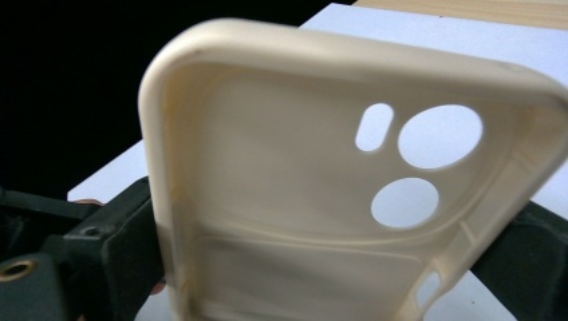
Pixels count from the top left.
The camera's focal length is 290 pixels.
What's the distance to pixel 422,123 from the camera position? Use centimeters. Approx. 24.7 centimeters
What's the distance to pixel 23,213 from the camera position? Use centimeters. Approx. 9.8 centimeters
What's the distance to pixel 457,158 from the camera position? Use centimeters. Approx. 21.4 centimeters
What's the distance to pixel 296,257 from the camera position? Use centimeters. Approx. 8.8 centimeters
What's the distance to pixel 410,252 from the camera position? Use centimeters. Approx. 8.4 centimeters
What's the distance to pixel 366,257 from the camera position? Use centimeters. Approx. 8.6 centimeters
